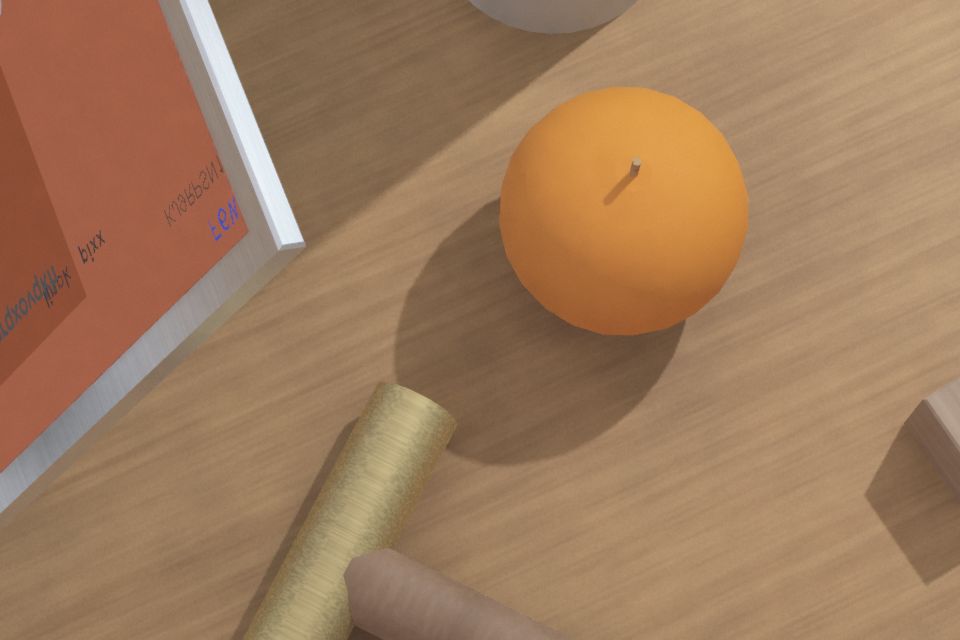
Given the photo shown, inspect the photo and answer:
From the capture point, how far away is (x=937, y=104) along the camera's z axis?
2.662ft

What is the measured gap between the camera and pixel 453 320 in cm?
78.7

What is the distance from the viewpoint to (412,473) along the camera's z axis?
0.75 metres

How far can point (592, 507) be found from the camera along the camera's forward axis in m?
0.77

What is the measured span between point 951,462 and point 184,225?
0.26 meters

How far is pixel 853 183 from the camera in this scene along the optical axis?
803 mm

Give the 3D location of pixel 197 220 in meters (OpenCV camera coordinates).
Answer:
(-0.068, -0.024, 0.615)

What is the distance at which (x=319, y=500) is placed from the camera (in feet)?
2.46

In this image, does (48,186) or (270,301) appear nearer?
(48,186)

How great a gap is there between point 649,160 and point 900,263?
0.11 metres

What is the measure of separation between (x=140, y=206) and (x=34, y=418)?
86 millimetres

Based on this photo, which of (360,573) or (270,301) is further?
(270,301)

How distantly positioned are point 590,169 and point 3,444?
18.2 centimetres

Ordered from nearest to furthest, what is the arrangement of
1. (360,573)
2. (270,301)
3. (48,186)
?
(48,186) < (360,573) < (270,301)

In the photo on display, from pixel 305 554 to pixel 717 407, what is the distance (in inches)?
5.35

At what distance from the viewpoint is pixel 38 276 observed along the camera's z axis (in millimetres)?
678

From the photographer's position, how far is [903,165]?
805 mm

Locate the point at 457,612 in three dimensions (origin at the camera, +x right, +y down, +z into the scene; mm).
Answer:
(-6, 84, 736)

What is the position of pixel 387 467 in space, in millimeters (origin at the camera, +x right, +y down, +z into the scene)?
(-27, 43, 746)

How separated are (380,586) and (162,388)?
97 mm

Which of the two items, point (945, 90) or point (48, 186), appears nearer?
point (48, 186)

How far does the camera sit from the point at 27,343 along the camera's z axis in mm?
687

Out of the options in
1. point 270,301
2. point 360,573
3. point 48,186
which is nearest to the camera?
point 48,186
